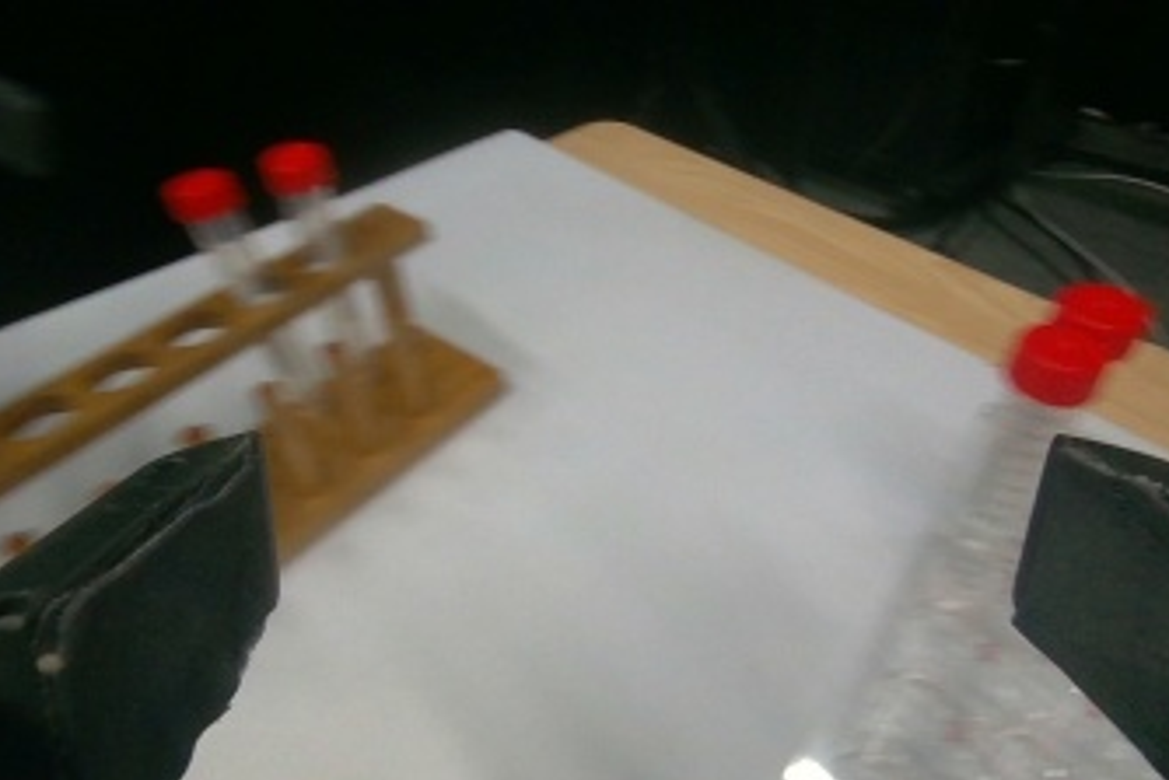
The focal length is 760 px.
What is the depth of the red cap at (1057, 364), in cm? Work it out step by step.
Real span ≈ 2.0 cm
Edge pixels: (1039, 401), (1075, 329)
Apparent span = √((1075 − 1039)² + (401 − 329)²) = 80 px
Distance from the camera = focal length × real span ÷ apparent span = 760 × 2.0 ÷ 80 = 19.0 cm
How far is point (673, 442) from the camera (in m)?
0.344
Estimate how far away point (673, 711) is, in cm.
25.3
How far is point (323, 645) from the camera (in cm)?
28.2
